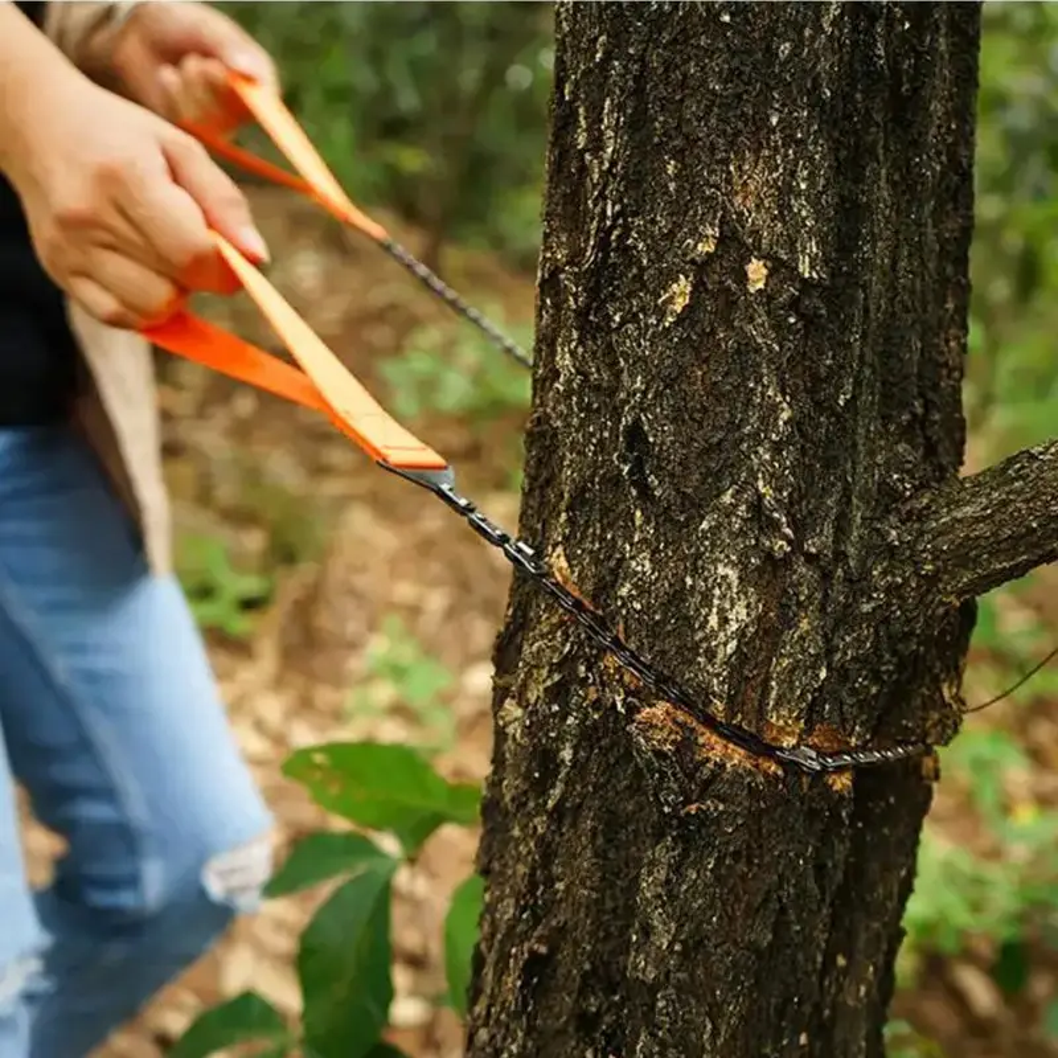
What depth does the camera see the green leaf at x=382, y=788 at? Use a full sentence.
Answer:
The green leaf at x=382, y=788 has a depth from the camera of 853 mm.
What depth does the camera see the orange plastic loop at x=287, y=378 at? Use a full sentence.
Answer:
The orange plastic loop at x=287, y=378 has a depth from the camera of 712 mm.
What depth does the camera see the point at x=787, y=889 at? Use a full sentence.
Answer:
The point at x=787, y=889 has a depth from the camera of 667 mm.
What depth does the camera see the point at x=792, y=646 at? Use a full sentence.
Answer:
The point at x=792, y=646 has a depth from the camera of 649 mm.
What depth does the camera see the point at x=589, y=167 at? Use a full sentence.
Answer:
The point at x=589, y=167 has a depth from the camera of 647 mm.
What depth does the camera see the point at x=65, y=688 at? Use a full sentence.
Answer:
The point at x=65, y=688 has a depth from the camera of 986 mm.
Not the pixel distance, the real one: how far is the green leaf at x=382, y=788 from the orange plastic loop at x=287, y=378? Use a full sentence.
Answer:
The direct distance between the green leaf at x=382, y=788 and the orange plastic loop at x=287, y=378 works out to 221 mm.
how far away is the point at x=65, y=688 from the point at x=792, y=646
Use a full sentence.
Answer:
Going straight from the point at x=792, y=646 to the point at x=65, y=688 covers 467 mm.
